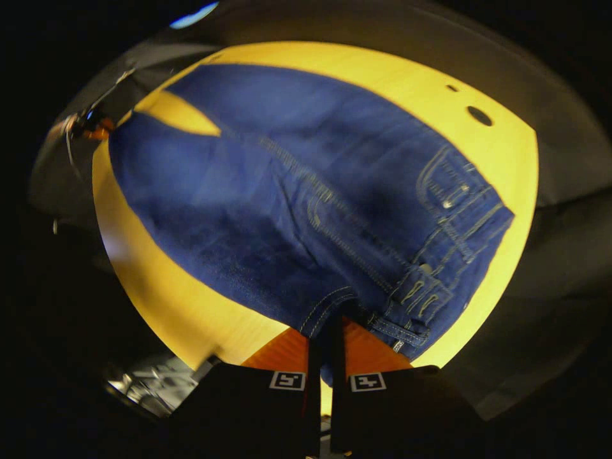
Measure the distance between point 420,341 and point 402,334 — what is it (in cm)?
2.1

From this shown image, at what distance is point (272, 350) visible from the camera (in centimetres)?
8.8

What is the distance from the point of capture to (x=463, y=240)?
149 mm

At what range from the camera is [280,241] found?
17.8cm

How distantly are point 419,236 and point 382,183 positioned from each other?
0.06 m

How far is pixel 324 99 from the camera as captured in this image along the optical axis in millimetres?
199

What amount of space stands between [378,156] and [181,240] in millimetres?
221

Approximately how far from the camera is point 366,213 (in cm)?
17.1

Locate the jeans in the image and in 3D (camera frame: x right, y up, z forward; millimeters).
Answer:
(296, 204), at (-9, 26, 186)

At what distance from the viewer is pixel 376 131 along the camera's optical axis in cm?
18.8

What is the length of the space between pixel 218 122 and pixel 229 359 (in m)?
0.34

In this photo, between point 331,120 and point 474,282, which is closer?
point 474,282

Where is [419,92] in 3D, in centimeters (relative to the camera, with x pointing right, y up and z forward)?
(17.4, 25.5, 22.0)

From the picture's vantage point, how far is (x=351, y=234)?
169 mm

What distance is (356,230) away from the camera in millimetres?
169

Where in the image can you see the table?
(182,305)

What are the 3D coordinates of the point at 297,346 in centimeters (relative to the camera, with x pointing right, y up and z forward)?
(-0.6, -7.2, 9.4)

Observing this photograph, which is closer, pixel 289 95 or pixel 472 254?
pixel 472 254
